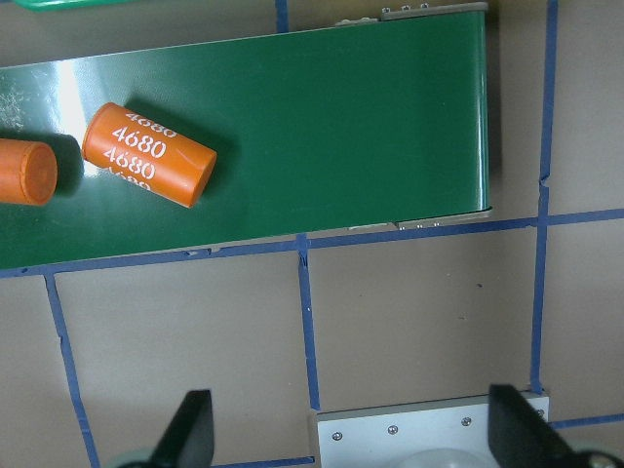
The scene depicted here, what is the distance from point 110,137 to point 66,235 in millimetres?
95

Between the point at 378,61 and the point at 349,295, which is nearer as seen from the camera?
the point at 378,61

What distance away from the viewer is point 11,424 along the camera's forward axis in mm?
474

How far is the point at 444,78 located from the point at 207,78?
0.17 meters

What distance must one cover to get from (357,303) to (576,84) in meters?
0.29

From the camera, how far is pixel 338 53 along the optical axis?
1.084ft

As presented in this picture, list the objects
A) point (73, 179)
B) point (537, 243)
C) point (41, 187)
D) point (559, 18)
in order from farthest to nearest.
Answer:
point (537, 243) > point (559, 18) > point (73, 179) > point (41, 187)

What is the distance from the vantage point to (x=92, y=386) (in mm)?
466

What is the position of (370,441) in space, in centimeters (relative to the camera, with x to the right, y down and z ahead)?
(6.0, 22.4, 49.0)

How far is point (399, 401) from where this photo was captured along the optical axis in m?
0.49

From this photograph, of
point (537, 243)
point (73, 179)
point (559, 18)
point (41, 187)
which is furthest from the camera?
point (537, 243)

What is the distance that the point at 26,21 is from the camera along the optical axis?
14.87 inches

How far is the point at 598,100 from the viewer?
1.367ft

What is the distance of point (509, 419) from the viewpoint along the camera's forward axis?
129 millimetres

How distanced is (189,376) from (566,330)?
398 mm

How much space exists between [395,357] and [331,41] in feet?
1.03

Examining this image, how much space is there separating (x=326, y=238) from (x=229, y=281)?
103 mm

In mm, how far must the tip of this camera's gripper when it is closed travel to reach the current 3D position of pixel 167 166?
220

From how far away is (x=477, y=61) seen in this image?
0.34 metres

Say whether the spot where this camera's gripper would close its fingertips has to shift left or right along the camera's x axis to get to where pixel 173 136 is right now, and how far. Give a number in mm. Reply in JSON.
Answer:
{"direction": "left", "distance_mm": 112}

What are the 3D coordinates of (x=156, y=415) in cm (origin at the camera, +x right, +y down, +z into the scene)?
(-16.7, 19.2, 47.9)

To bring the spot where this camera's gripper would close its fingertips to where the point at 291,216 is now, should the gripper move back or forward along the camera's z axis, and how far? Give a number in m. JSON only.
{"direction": "forward", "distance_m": 0.197}

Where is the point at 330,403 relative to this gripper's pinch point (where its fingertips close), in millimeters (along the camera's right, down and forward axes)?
(5, 123, 325)

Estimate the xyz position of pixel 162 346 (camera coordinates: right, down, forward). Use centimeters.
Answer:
(-15.3, 11.4, 45.8)

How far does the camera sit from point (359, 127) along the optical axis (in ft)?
1.13

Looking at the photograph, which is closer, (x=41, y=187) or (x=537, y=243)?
(x=41, y=187)

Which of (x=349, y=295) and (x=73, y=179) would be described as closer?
(x=73, y=179)
